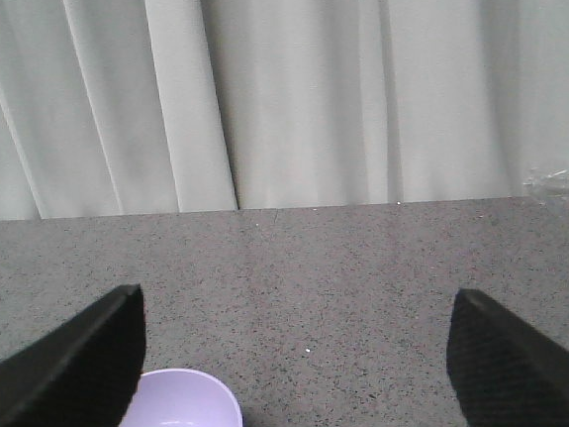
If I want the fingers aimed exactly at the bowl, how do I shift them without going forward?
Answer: Left by 94 mm, then down by 229 mm
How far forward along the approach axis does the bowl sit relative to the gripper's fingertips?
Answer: 210 mm
